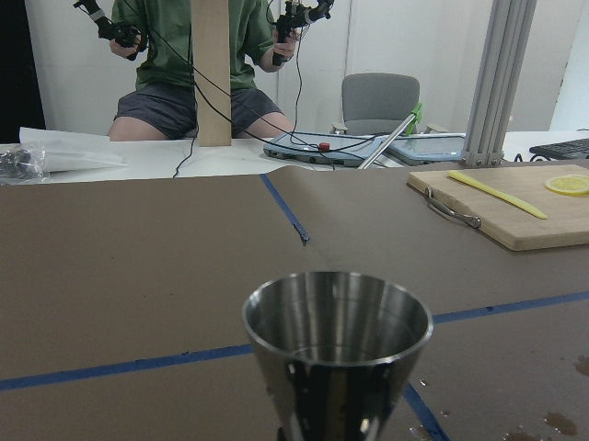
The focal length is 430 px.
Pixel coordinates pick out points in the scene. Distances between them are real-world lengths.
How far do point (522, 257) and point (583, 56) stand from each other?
241.8 cm

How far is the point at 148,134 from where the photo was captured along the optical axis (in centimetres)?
135.3

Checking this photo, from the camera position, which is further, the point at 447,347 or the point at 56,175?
the point at 56,175

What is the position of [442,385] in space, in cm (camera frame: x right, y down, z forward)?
(9.6, 10.7, 28.0)

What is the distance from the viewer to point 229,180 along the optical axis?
64.6 centimetres

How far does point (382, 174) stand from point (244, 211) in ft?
0.905

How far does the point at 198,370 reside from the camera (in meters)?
0.284

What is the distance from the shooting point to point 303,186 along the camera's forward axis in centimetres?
63.7

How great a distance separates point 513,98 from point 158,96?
1137 mm

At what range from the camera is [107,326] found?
0.322 meters

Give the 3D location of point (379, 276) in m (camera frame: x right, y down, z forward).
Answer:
(0.080, 0.050, 0.405)

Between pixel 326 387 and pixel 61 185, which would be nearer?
pixel 326 387

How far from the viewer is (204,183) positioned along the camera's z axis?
62.9cm

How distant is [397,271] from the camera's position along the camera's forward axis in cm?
41.4

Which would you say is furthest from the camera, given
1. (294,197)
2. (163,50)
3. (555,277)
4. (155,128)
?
(163,50)

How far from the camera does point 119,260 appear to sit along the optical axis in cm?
41.4

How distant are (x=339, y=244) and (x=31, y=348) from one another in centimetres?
29.2
